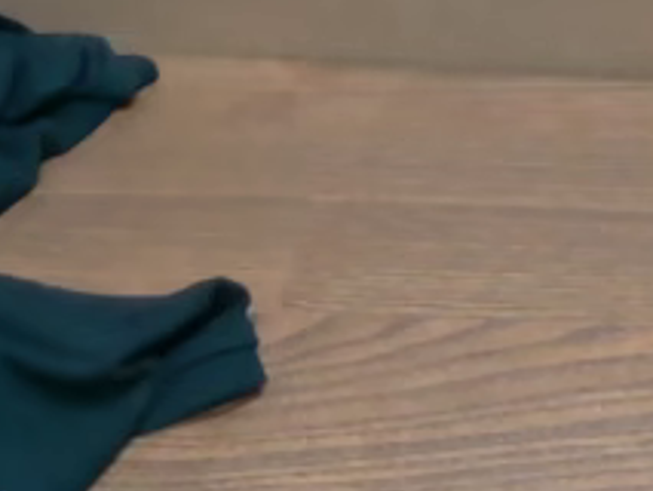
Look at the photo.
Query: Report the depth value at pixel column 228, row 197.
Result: 0.485m
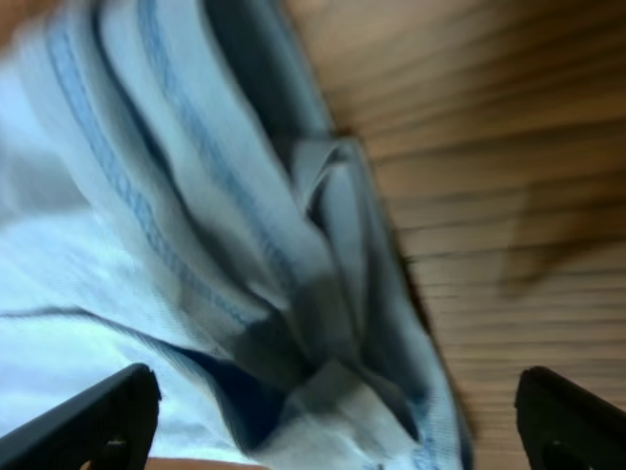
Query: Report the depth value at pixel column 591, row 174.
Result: 0.084m
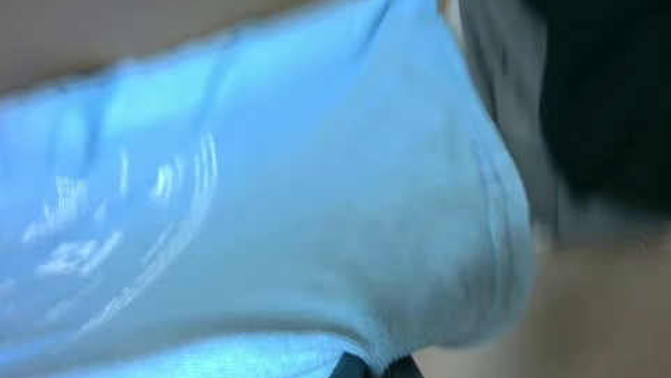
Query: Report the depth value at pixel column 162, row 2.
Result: 0.431m
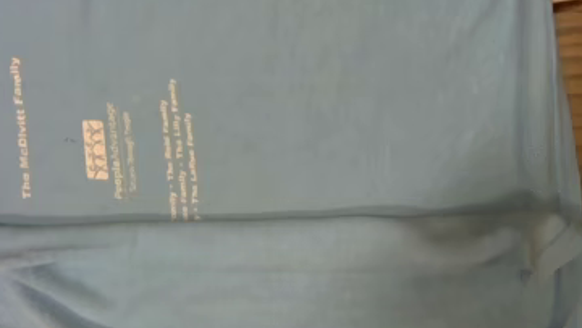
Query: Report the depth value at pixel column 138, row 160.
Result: 0.376m
